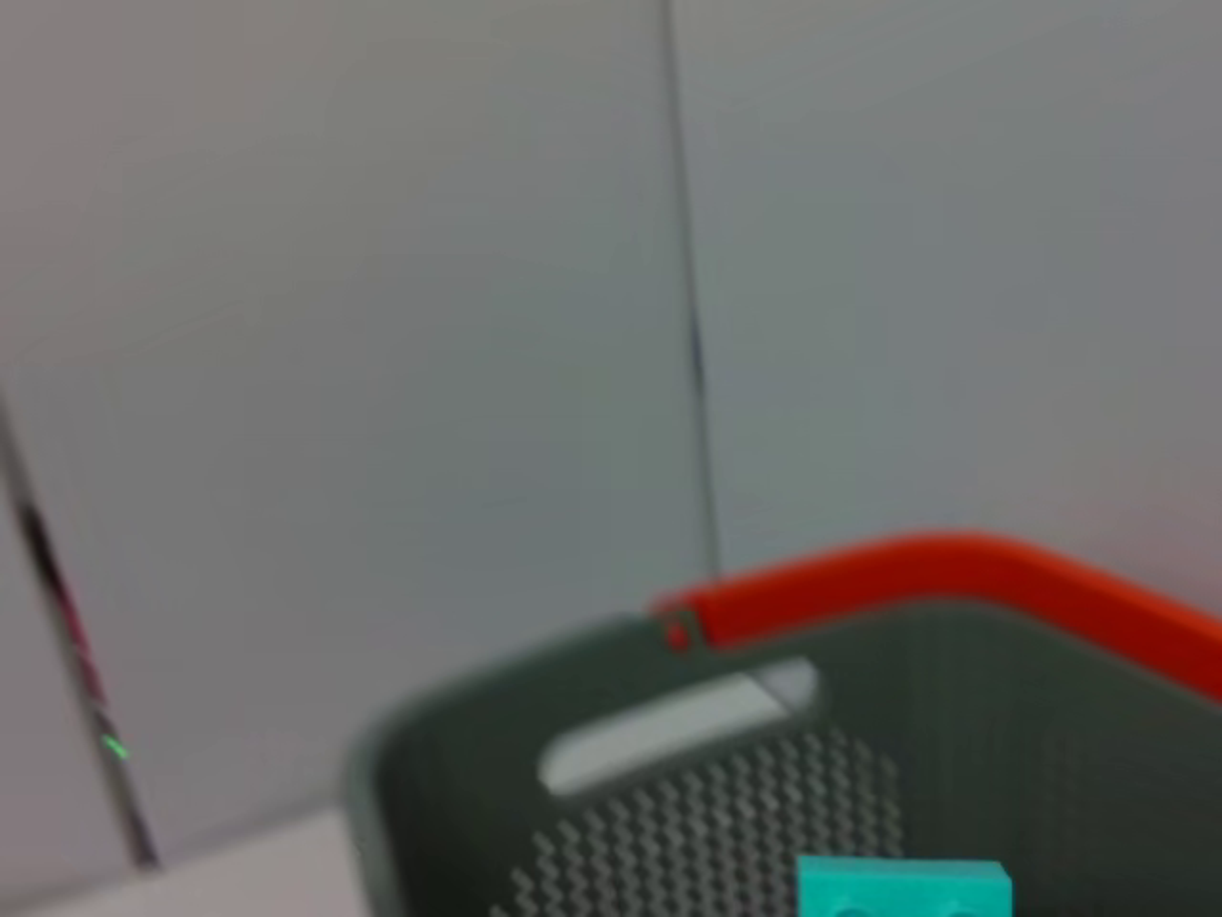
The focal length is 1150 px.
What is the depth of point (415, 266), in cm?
58.2
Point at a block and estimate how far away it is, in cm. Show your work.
Location: (837, 887)
Opposite edges: (799, 886), (1011, 886)
Size in the image = 1011 - 799 = 212 px
Real size: about 4.3 cm
Distance from the camera = focal length * real size / size in the image = 1150 * 4.3 / 212 = 23.3 cm
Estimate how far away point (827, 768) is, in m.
0.458
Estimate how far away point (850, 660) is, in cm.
44.3
